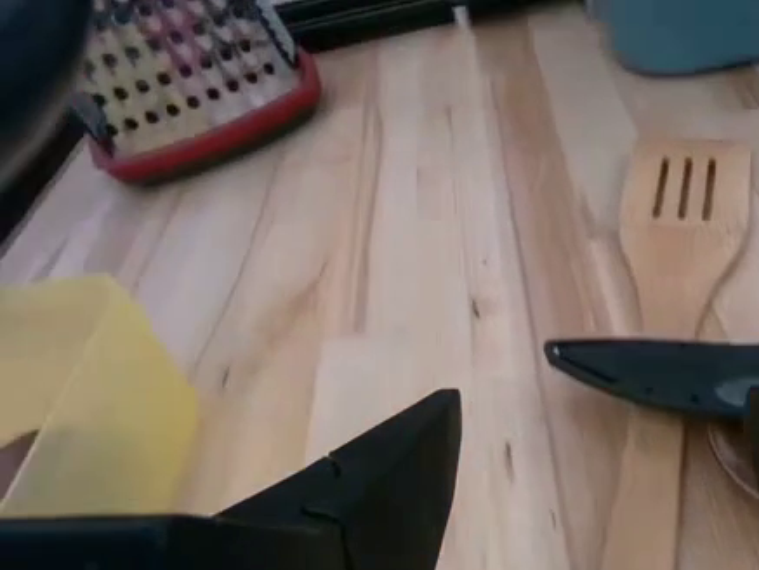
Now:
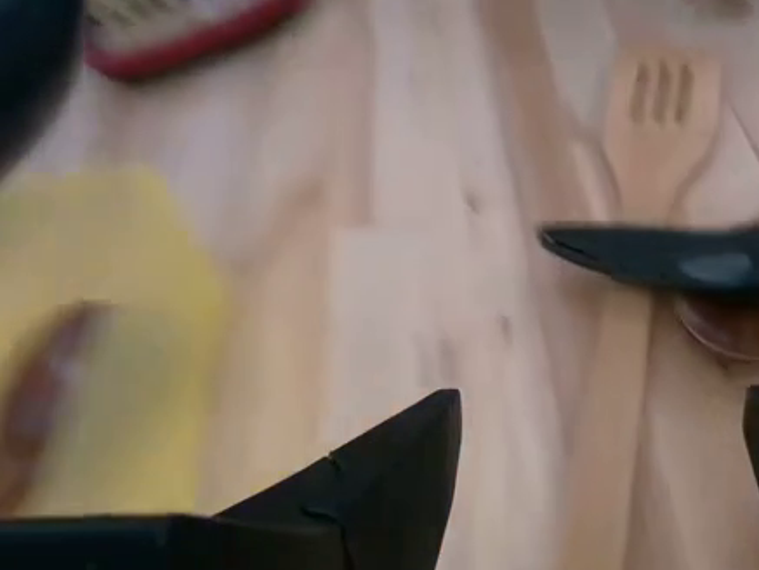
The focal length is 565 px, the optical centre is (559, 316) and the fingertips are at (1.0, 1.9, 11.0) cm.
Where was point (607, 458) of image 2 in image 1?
out of view
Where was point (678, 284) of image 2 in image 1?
[713, 410]
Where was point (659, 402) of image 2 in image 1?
[692, 559]
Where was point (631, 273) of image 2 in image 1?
[657, 395]
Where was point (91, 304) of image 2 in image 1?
[44, 426]
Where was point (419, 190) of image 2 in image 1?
[420, 293]
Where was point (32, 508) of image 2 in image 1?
out of view
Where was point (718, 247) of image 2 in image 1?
[757, 364]
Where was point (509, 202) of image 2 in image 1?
[518, 306]
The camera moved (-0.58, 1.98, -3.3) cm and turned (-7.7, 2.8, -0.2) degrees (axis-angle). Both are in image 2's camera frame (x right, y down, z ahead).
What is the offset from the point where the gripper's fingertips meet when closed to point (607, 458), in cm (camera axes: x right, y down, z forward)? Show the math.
Same point in image 1: out of view, so can't triangulate
Depth by eye ≈ 21.4 cm
Right of the camera = (x − centre x) × depth ÷ focal length = (607 − 559) × 21.4 ÷ 565 = 1.8 cm
Down from the camera = (y − centre y) × depth ÷ focal length = (458 − 316) × 21.4 ÷ 565 = 5.4 cm
From the fingertips = (right, down, depth) − fingertips = (1.8, 5.4, 21.4) − (1.0, 1.9, 11.0) = (0.8, 3.5, 10.4) cm
Between the fingers? no
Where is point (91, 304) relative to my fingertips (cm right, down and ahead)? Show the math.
Same point in image 1: (44, 426)
Lens distortion: small
Corrected for the turn = (44, 426) rotated by (7.7, -2.8, 0.2) degrees = (0, 350)
Parallax in x = 0 − 91 = -91 px
Pixels from centre = 0 − 559 = -559 px
Depth = (focal length × move right − pixels from centre × move ahead) ÷ parallax = (565 × (-0.58) − (-559) × (-3.3)) ÷ (-91) = (-327.7 − 1844.7) ÷ (-91) = -2172.4 ÷ (-91) = 23.9 cm
Right of the camera ≈ -20.1 cm
Down from the camera ≈ -0.5 cm
From the fingertips = (right, down, depth) − fingertips = (-20.1, -0.5, 23.9) − (1.0, 1.9, 11.0) = (-21.1, -2.4, 12.9) cm
Between the fingers? no
